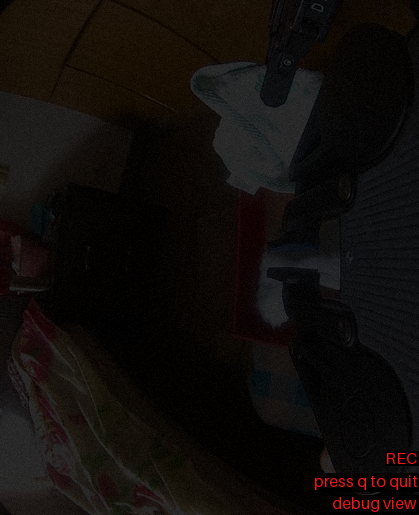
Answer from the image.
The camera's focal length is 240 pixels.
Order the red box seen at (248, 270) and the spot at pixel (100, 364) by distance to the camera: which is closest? the red box seen at (248, 270)
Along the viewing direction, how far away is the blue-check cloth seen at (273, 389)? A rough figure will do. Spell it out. thirty-nine centimetres
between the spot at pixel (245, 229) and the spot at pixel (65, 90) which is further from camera the spot at pixel (65, 90)
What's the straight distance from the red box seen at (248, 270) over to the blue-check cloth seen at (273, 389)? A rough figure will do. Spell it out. twenty-three centimetres
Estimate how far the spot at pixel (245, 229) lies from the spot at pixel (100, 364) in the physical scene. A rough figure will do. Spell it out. fifty-six centimetres
